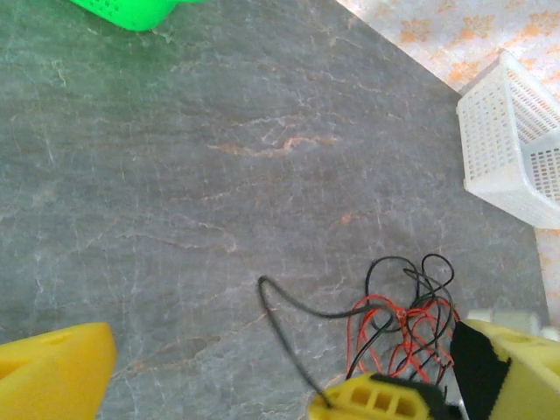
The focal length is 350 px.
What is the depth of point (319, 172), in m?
0.412
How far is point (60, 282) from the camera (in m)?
0.243
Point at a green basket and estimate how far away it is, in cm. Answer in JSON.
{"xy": [133, 15], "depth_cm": 28.7}
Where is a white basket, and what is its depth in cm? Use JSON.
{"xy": [508, 114], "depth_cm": 52.5}
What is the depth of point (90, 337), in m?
0.085
